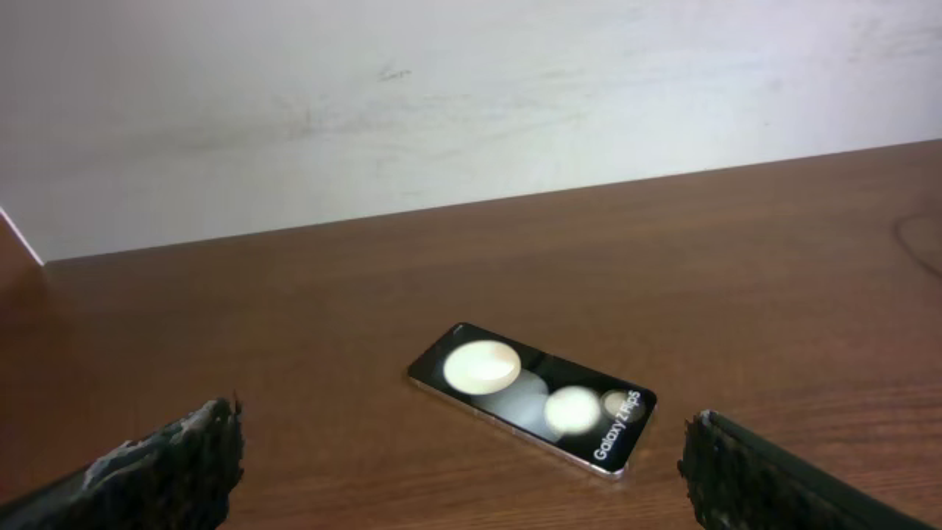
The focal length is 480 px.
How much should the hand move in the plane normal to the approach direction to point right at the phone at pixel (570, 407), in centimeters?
Right by 6.4cm, down by 14.4cm.
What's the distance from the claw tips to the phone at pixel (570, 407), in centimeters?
Approx. 22.8cm.
